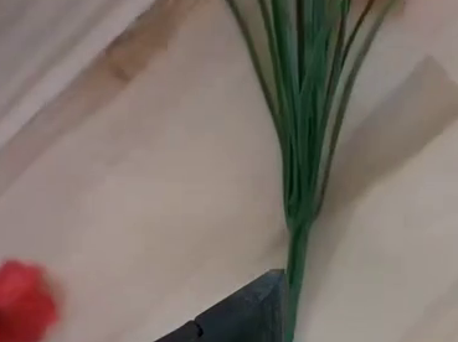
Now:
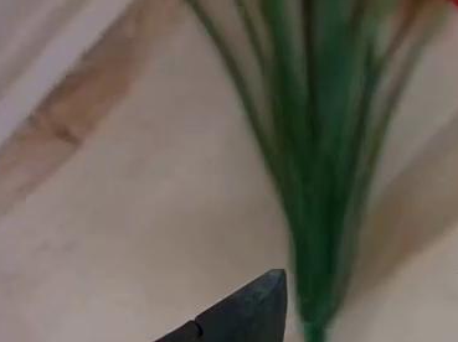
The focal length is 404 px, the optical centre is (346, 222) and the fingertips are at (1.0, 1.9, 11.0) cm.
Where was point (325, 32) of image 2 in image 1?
[313, 6]
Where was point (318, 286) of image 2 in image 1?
[302, 190]
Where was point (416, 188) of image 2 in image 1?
[381, 128]
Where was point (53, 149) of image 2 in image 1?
[108, 84]
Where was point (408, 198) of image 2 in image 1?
[375, 135]
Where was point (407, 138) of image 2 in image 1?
[374, 88]
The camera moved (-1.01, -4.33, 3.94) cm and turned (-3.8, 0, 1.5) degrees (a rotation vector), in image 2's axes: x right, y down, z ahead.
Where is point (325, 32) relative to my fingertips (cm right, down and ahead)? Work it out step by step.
Match in image 1: (313, 6)
Lens distortion: small
Corrected for the turn = (313, 6) rotated by (3.8, 0, -1.5) degrees = (305, -29)
Shift in y = -29 − 32 = -61 px
Pixels from centre = -29 − 222 = -251 px
Depth = (focal length × move down − pixels from centre × move ahead) ÷ shift = (404 × (-4.33) − (-251) × 3.94) ÷ (-61) = (-1749.32 − (-988.94)) ÷ (-61) = -760.38 ÷ (-61) = 12.5 cm
Right of the camera = (x − centre x) × depth ÷ focal length = (325 − 346) × 12.5 ÷ 404 = -0.6 cm
Down from the camera = (y − centre y) × depth ÷ focal length = (32 − 222) × 12.5 ÷ 404 = -5.9 cm
Offset = (right, down, depth) − fingertips = (-0.6, -5.9, 12.5) − (1.0, 1.9, 11.0) = (-1.6, -7.8, 1.5) cm
Between the fingers? no
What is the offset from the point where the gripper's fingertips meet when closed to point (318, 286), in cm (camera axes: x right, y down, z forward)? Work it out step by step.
Match in image 1: (302, 190)
Lens distortion: small
Corrected for the turn = (302, 190) rotated by (3.8, 0, -1.5) degrees = (300, 164)
Shift in y = 164 − 286 = -122 px
Pixels from centre = 164 − 222 = -58 px
Depth = (focal length × move down − pixels from centre × move ahead) ÷ shift = (404 × (-4.33) − (-58) × 3.94) ÷ (-122) = (-1749.32 − (-228.52)) ÷ (-122) = -1520.8 ÷ (-122) = 12.5 cm
Right of the camera = (x − centre x) × depth ÷ focal length = (318 − 346) × 12.5 ÷ 404 = -0.9 cm
Down from the camera = (y − centre y) × depth ÷ focal length = (286 − 222) × 12.5 ÷ 404 = 2.0 cm
Offset = (right, down, depth) − fingertips = (-0.9, 2.0, 12.5) − (1.0, 1.9, 11.0) = (-1.9, 0.1, 1.5) cm
Between the fingers? maybe
